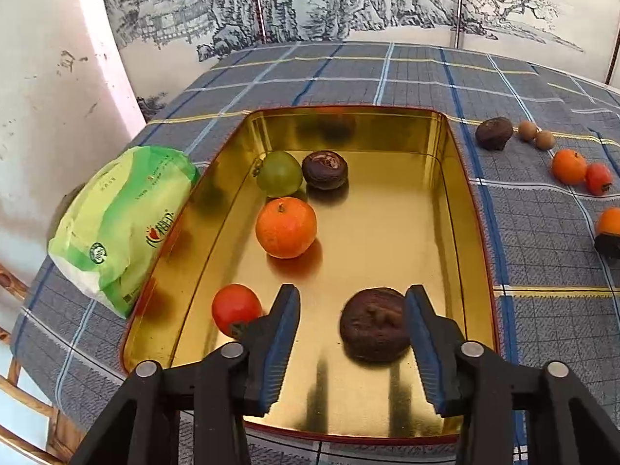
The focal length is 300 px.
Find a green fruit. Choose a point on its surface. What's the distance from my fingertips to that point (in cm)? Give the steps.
Where the fingertips would meet: pixel (352, 294), depth: about 13.1 cm
Green fruit: pixel (280, 173), depth: about 22.3 cm
Ahead = object depth - fingertip depth = 22.3 - 13.1 = 9.2 cm
Right of the fingertips: about -5.6 cm
Down from the fingertips: about -6.7 cm
Straight-line distance = sqrt(ahead^2 + right^2 + down^2) = sqrt(9.2^2 + (-5.6)^2 + (-6.7)^2) = 12.7 cm
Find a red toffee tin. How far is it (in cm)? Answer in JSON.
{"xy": [462, 196], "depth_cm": 18.4}
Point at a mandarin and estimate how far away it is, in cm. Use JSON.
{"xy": [285, 227], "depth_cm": 18.2}
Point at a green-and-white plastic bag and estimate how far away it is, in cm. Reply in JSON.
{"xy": [121, 221], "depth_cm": 16.6}
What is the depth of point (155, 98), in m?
0.751
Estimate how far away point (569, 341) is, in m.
0.146
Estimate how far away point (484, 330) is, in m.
0.125
